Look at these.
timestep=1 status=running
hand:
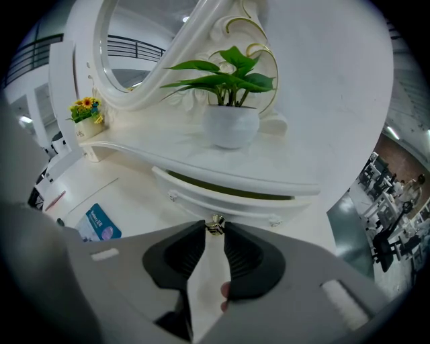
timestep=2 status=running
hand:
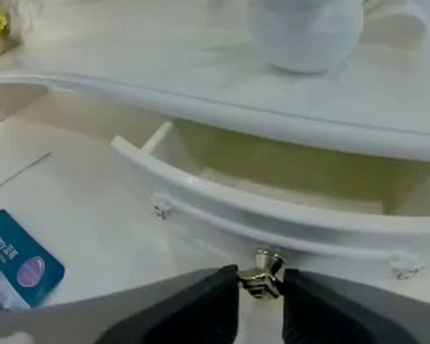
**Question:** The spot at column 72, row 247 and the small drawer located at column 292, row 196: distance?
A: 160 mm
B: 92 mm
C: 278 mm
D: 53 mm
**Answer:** A

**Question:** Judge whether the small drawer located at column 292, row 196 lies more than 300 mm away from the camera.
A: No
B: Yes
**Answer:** A

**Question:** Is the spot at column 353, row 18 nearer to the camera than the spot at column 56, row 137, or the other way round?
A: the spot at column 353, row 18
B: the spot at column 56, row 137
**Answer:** A

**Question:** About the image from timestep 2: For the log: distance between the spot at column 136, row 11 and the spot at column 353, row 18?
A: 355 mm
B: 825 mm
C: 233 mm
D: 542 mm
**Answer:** C

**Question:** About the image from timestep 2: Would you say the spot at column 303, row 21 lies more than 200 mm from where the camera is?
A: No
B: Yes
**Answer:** A

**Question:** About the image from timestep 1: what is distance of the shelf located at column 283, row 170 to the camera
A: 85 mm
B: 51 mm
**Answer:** A

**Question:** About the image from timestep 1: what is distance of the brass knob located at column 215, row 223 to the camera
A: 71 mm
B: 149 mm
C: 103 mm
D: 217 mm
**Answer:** C

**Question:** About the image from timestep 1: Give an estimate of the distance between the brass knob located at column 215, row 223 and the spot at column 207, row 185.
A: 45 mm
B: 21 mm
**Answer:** A

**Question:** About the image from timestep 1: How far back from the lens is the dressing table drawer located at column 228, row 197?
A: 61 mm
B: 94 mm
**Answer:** B

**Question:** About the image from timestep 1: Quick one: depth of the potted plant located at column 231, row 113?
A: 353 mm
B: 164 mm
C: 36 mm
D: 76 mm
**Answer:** D

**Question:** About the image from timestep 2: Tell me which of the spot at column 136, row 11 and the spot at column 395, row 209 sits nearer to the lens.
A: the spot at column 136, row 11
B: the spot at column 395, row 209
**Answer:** B

